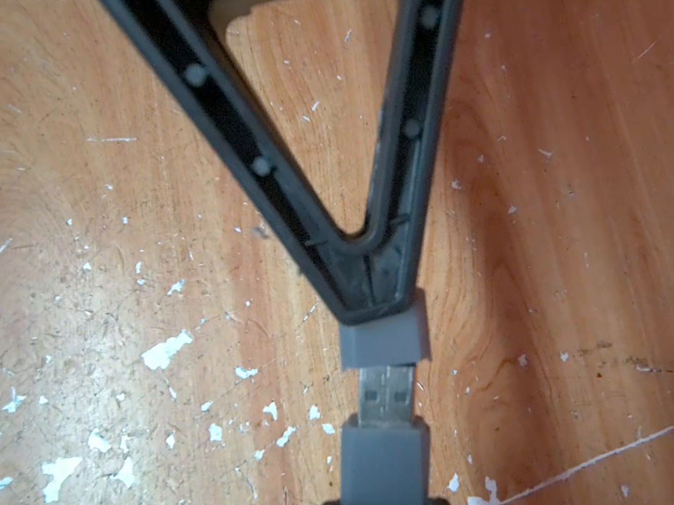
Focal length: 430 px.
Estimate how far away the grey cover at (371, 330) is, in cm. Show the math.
Physical span ≈ 1.8 cm
Edge pixels: (340, 333), (427, 325)
Span in pixels = sqrt((427 - 340)^2 + (333 - 325)^2) = 87 px
Distance from the camera = focal length * physical span / span in pixels = 430 * 1.8 / 87 = 8.9 cm
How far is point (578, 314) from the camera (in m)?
0.19
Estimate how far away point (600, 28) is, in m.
0.23
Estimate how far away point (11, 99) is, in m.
0.20
